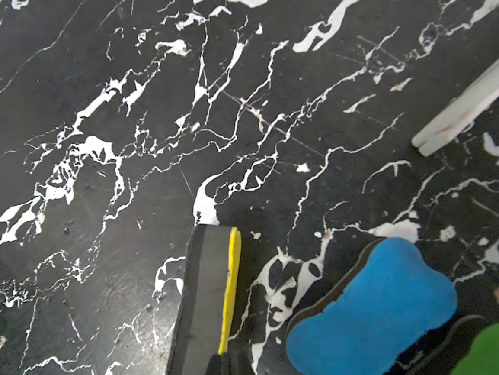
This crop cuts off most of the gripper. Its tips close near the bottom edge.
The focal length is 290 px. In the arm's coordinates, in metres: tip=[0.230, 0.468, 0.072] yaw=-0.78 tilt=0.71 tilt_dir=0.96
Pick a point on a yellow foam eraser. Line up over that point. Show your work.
Yellow foam eraser: at (209, 299)
Going straight down, the gripper lands at: (232, 368)
Offset right in the picture ≈ -0.018 m
Offset up in the picture ≈ 0.016 m
Picture right, in the arm's axes = (cos(yaw), sin(yaw)) = (cos(-0.78), sin(-0.78)) = (0.711, -0.703)
Picture up, in the arm's axes = (-sin(yaw), cos(yaw)) = (0.703, 0.711)
Move = offset right × picture right + offset up × picture up = -0.018 × (0.711, -0.703) + 0.016 × (0.703, 0.711) = (-0.002, 0.024) m
New position = tip + move = (0.230, 0.468) + (-0.002, 0.024) = (0.228, 0.492) m
Length of the move = √((-0.002)² + 0.024²) = 0.024 m
Lined up before the move (within 0.02 m)? 0.024 ≥ 0.02, so no
